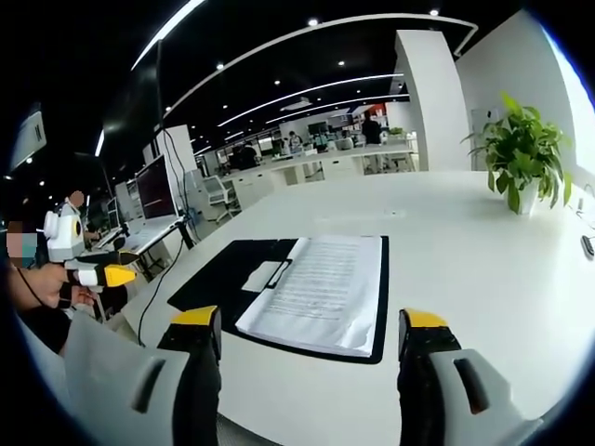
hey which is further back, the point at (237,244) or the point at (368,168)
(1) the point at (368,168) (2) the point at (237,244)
1
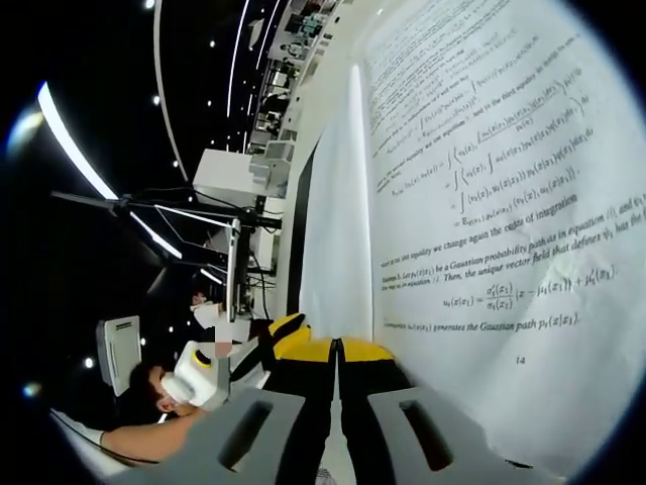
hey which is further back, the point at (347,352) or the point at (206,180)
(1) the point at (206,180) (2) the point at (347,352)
1
